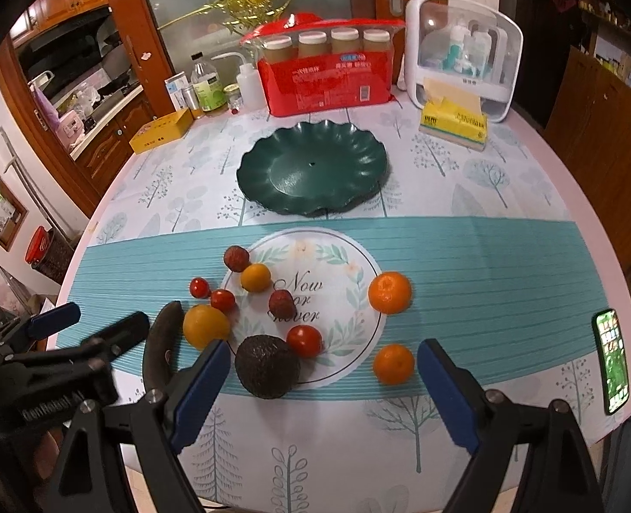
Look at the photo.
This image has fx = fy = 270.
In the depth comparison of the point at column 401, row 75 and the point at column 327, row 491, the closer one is the point at column 327, row 491.
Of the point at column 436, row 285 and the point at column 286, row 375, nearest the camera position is the point at column 286, row 375.
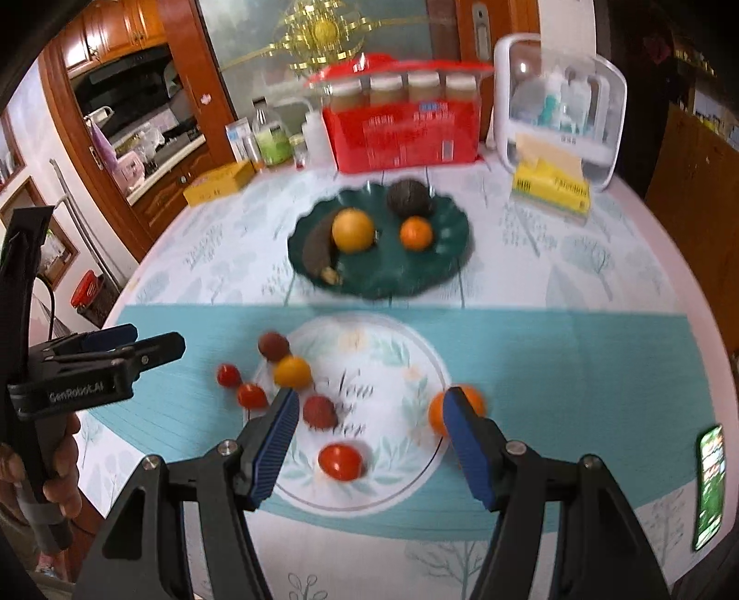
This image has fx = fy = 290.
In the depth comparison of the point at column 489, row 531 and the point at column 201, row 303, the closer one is the point at column 489, row 531.
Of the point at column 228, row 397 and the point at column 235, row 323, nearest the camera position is the point at column 228, row 397.
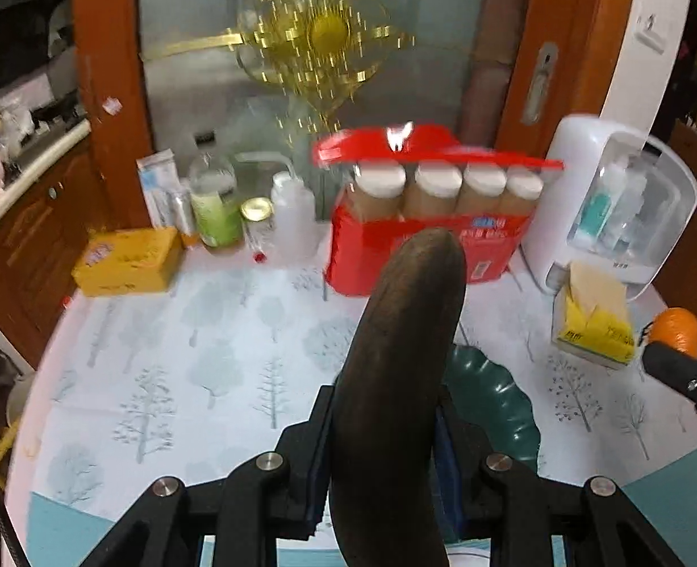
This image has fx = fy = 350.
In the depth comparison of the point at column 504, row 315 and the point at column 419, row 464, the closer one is the point at column 419, row 464.
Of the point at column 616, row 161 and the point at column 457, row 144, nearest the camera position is the point at column 457, row 144.
